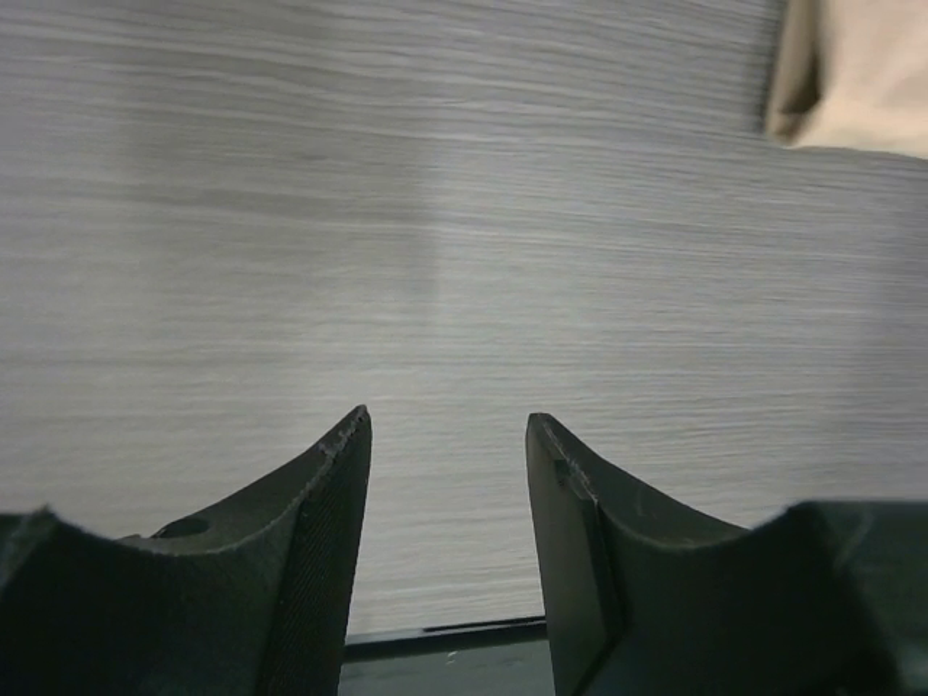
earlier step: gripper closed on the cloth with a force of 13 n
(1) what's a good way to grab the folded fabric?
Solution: pinch a loose edge gently
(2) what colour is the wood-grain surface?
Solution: grey
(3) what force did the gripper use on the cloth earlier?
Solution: 13 n
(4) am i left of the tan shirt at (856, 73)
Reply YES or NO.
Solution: YES
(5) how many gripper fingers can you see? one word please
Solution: two
